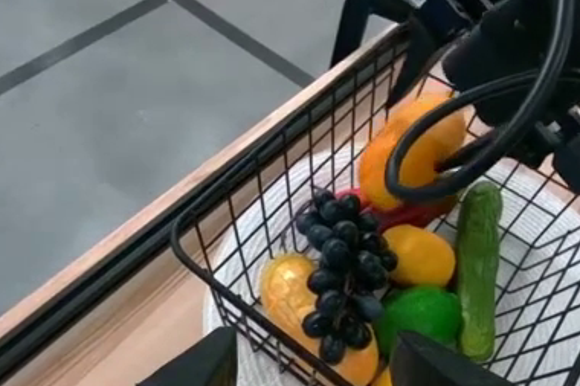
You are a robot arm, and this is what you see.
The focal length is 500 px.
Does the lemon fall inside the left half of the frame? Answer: No.
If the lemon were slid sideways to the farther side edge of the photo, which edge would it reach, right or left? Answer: Left.
